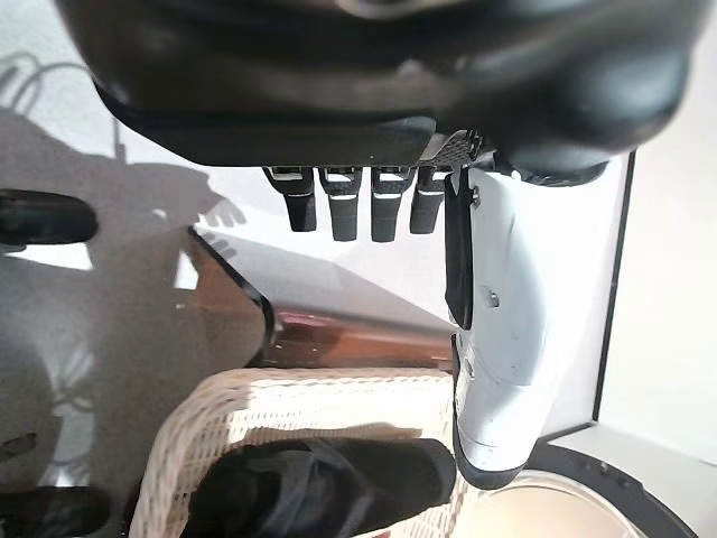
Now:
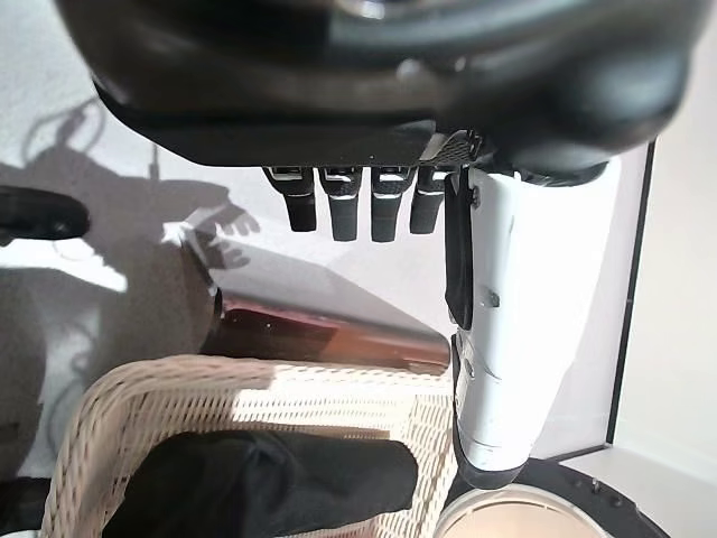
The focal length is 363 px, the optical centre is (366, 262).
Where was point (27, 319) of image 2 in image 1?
[38, 328]
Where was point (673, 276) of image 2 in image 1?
[657, 261]
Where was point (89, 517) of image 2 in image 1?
[164, 536]
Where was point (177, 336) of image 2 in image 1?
[191, 338]
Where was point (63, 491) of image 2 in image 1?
[149, 518]
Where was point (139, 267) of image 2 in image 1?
[151, 269]
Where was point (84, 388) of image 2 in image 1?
[99, 395]
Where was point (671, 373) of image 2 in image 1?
[654, 354]
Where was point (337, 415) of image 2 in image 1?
[378, 417]
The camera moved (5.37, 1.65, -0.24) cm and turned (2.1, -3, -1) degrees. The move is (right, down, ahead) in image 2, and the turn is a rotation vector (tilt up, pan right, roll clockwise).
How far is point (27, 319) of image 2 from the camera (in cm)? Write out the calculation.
Match in image 1: (38, 328)
Lens distortion: small
Corrected for the turn = (38, 328) rotated by (-2.1, 3, 1) degrees = (68, 333)
Disparity in x = 68 - 27 = 41 px
Pixels from centre = 68 - 366 = -298 px
Depth = (focal length · move right - pixels from centre · move ahead) / disparity = (363 · 5.37 - (-298) · (-0.24)) / 41 = (1949.31 - 71.52) / 41 = 1877.79 / 41 = 45.8 cm
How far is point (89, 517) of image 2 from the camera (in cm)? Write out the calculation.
Match in image 1: (164, 536)
Lens distortion: small
Corrected for the turn = (164, 536) rotated by (-2.1, 3, 1) degrees = (178, 546)
Disparity in x = 178 - 89 = 89 px
Pixels from centre = 178 - 366 = -188 px
Depth = (focal length · move right - pixels from centre · move ahead) / disparity = (363 · 5.37 - (-188) · (-0.24)) / 89 = (1949.31 - 45.12) / 89 = 1904.19 / 89 = 21.4 cm
